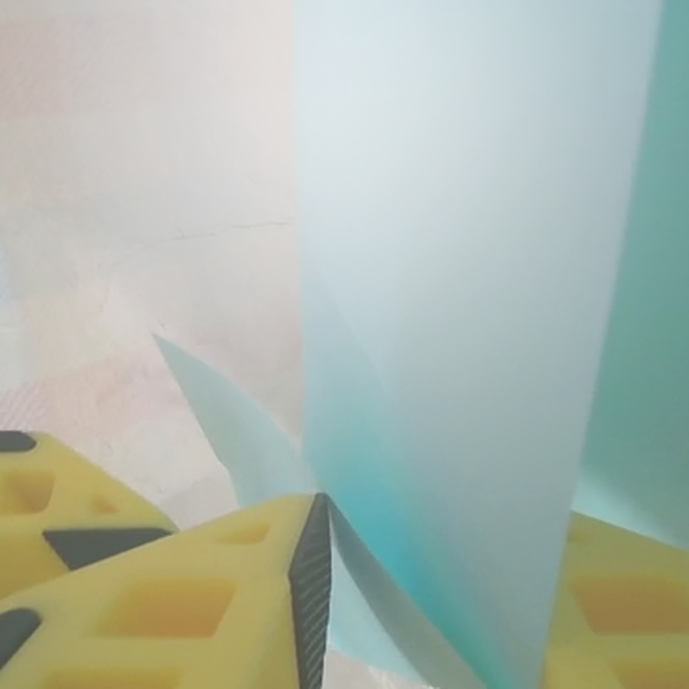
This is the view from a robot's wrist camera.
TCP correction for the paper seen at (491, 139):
right by 1 centimetre and up by 5 centimetres
